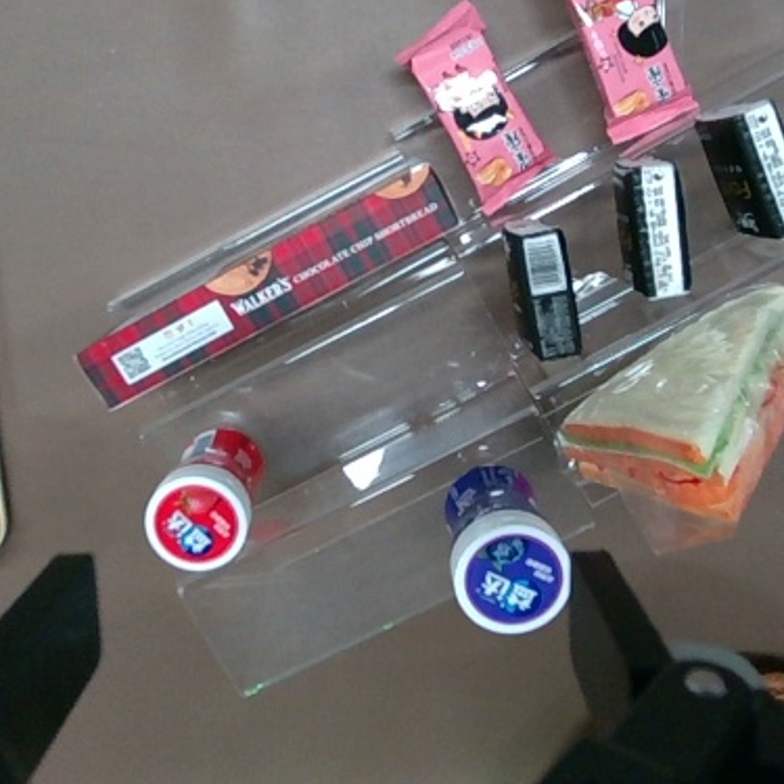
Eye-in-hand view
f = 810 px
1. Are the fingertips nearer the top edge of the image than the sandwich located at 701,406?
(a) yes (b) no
b
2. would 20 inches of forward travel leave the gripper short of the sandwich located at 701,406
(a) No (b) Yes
a
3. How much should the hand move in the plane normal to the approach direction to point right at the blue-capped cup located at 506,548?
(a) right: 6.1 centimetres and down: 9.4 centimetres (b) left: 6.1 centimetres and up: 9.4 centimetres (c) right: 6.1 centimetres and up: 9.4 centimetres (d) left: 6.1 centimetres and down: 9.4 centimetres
a
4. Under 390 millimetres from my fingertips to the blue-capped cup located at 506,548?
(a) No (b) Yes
b
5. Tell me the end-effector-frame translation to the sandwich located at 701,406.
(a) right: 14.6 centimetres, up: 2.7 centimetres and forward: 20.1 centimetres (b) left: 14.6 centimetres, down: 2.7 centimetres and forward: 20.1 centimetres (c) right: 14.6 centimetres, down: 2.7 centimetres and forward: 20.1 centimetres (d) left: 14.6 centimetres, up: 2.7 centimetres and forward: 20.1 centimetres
c
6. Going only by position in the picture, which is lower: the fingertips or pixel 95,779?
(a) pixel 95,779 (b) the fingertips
a
